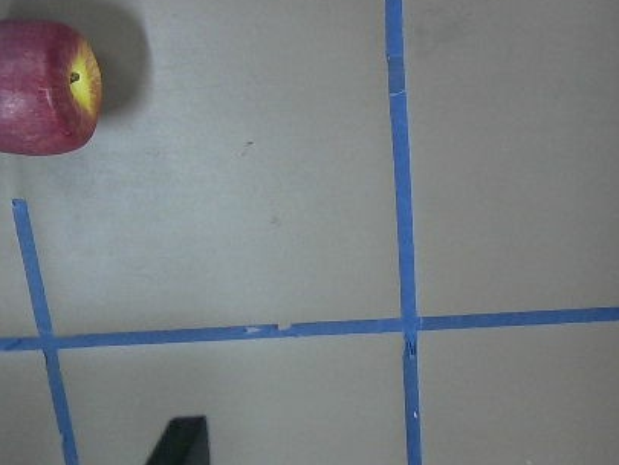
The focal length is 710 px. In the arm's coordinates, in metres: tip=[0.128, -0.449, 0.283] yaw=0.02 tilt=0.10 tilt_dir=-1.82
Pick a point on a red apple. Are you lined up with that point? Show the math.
Red apple: pixel (20, 80)
Where the gripper would land: (399, 171)
Error right in the image: about -0.196 m
Error up in the image: about 0.066 m
Image right, in the arm's axes = (cos(yaw), sin(yaw)) = (cos(0.02), sin(0.02)) = (1.000, 0.020)
Image up, in the arm's axes = (-sin(yaw), cos(yaw)) = (-0.020, 1.000)
Move = error right * image right + error up * image up = -0.196 * (1.000, 0.020) + 0.066 * (-0.020, 1.000) = (-0.197, 0.062) m
Goal = tip + move = (0.128, -0.449) + (-0.197, 0.062) = (-0.069, -0.387) m
Distance to move = sqrt((-0.197)^2 + 0.062^2) = 0.207 m
Lined up (within 0.02 m)? 0.207 >= 0.02, so no
